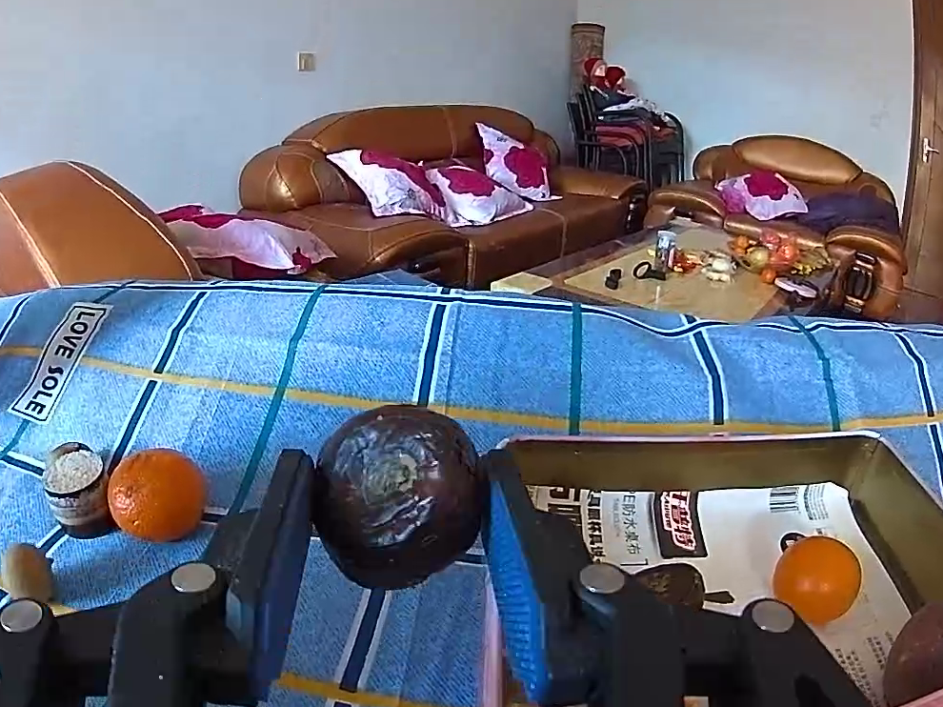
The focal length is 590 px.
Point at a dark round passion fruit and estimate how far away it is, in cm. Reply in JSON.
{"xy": [399, 494], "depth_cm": 10.3}
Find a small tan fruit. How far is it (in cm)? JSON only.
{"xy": [30, 571], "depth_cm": 19.0}
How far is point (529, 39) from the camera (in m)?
3.62
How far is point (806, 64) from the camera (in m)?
2.91
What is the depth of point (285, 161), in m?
2.39
